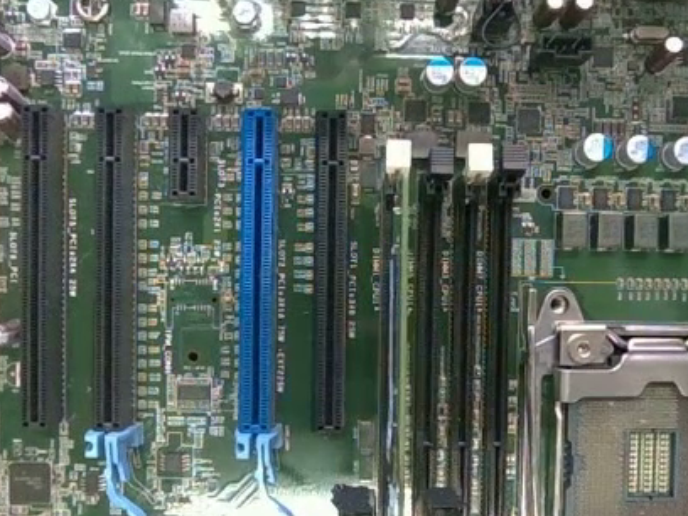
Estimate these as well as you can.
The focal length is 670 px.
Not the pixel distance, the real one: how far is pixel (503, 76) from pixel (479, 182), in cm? 3.6 cm
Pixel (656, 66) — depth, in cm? 19.2 cm
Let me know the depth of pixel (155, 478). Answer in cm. 19.3 cm
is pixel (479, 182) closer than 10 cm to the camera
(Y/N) N
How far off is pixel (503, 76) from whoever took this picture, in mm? 197 mm
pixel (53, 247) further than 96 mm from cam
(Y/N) Y
